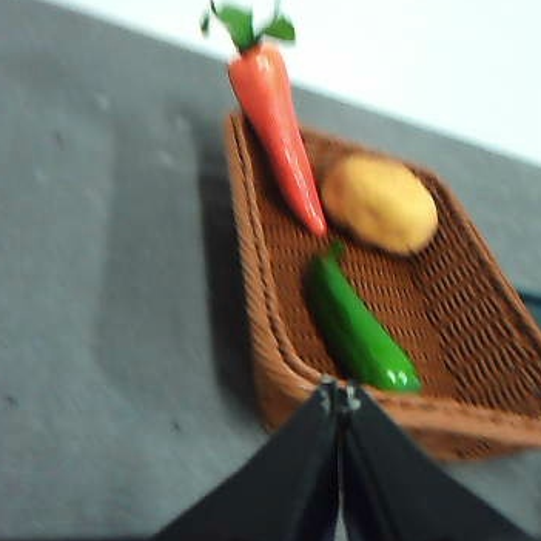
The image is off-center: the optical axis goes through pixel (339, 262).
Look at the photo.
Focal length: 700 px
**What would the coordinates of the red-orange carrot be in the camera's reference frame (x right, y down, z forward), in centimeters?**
(-4.7, -9.2, 49.1)

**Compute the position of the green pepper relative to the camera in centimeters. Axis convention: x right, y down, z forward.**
(0.9, 3.7, 39.2)

